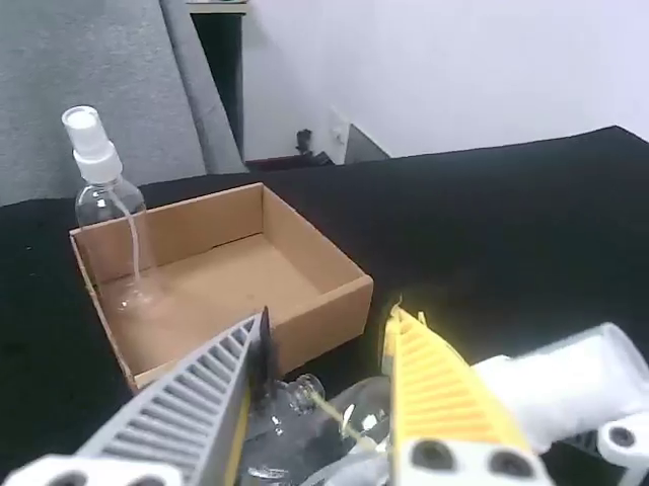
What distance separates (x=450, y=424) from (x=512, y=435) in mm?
10

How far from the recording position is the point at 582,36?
77.7 centimetres

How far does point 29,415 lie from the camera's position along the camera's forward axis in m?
0.27

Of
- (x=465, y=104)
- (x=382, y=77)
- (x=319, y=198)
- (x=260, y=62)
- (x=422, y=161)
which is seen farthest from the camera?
(x=260, y=62)

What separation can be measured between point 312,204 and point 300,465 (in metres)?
0.28

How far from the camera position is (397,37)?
1.21 meters

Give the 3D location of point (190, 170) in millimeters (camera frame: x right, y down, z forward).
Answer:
(-208, -117, 781)

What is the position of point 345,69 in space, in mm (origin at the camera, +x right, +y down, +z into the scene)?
(103, -547, 1480)

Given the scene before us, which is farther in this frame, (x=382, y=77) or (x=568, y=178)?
(x=382, y=77)

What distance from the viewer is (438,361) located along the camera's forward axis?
0.339 feet

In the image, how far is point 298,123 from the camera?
1878 mm

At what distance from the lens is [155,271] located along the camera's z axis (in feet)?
1.20

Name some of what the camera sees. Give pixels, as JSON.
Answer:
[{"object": "clear held bottle", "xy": [339, 421]}]

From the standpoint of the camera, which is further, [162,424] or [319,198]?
[319,198]

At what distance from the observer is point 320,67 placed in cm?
161.4

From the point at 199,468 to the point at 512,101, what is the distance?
1013 mm

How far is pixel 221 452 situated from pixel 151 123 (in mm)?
687

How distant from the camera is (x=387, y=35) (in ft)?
4.07
